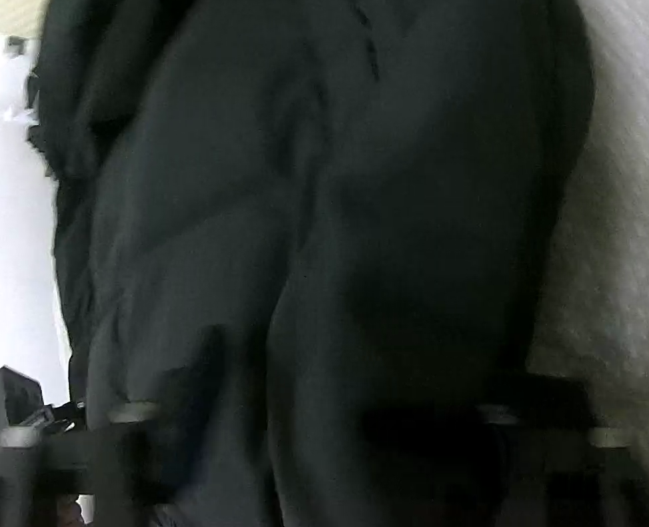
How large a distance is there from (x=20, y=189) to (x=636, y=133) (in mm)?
1851

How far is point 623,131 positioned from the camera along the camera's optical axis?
9.6 centimetres

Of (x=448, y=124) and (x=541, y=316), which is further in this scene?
(x=541, y=316)

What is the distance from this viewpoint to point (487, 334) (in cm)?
9.4

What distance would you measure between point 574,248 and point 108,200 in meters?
0.33

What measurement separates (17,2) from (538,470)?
5.245 feet

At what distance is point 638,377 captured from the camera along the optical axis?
94 millimetres

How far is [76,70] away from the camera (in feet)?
0.81

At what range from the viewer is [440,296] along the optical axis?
9.4 centimetres

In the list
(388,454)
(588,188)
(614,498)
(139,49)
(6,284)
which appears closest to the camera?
(614,498)

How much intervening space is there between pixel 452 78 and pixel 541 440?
0.08 metres

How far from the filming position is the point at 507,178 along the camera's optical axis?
0.09 meters

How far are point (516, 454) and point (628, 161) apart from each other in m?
0.09

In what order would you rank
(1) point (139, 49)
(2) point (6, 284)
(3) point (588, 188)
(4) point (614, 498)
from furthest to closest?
(2) point (6, 284) → (1) point (139, 49) → (3) point (588, 188) → (4) point (614, 498)

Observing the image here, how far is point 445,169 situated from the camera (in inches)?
3.65

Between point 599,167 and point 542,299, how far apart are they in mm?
46

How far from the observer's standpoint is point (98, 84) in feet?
0.79

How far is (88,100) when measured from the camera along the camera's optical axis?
25.4 cm

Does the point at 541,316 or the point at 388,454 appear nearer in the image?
the point at 388,454

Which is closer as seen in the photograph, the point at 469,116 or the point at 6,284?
the point at 469,116

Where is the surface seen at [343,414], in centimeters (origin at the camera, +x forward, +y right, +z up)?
(8.4, 0.4, -3.2)

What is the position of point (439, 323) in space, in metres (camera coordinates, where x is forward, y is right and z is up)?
(0.093, 0.027, -0.014)

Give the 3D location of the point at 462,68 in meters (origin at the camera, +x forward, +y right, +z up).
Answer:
(0.089, 0.034, 0.047)
